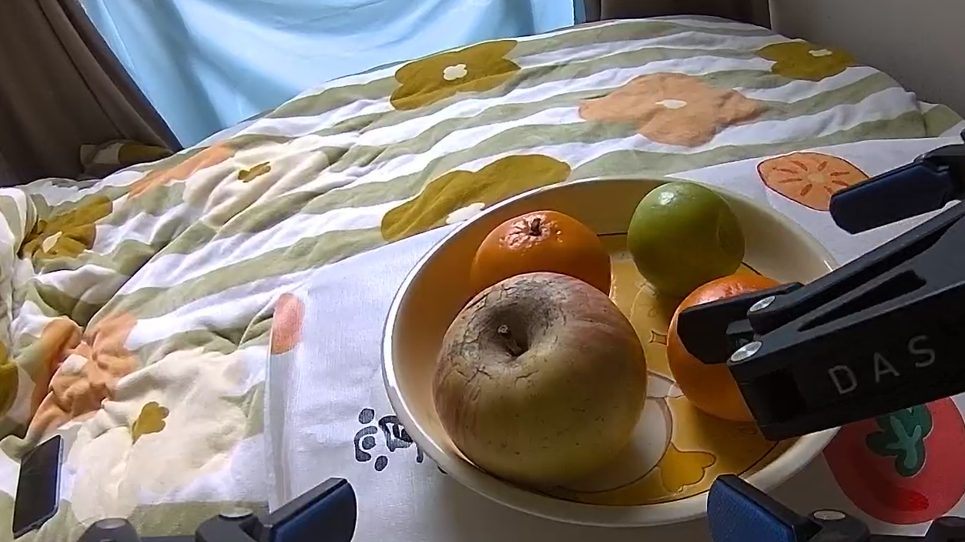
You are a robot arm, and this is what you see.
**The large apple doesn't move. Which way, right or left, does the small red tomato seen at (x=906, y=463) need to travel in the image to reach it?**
left

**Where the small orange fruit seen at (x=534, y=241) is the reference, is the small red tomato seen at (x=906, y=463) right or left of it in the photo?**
right

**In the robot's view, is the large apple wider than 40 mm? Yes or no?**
yes

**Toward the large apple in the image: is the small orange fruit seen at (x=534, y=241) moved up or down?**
down

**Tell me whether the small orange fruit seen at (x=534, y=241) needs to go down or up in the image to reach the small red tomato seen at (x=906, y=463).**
down

